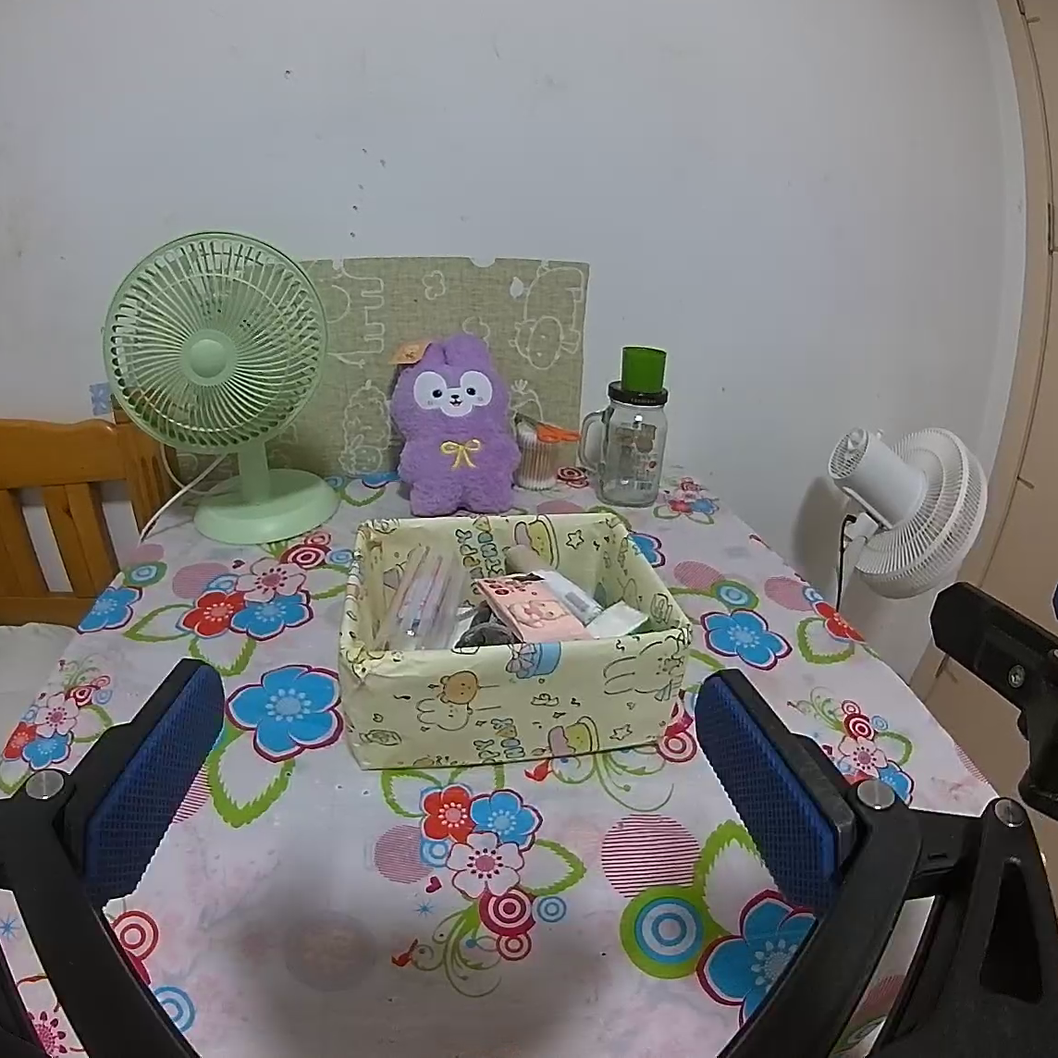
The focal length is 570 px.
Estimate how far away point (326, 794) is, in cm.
30.4
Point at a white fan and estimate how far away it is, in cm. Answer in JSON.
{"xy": [920, 487], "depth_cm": 65.6}
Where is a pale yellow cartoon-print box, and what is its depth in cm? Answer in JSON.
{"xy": [576, 696], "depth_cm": 30.1}
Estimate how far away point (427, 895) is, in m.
0.244
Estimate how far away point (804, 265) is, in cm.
70.0
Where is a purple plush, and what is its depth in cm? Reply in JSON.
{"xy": [462, 454], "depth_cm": 62.8}
